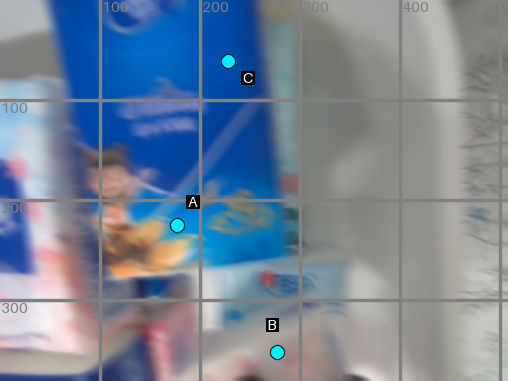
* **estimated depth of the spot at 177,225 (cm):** 8.2
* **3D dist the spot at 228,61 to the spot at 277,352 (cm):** 7.2
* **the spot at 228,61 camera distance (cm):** 7.7
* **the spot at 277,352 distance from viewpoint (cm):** 8.2
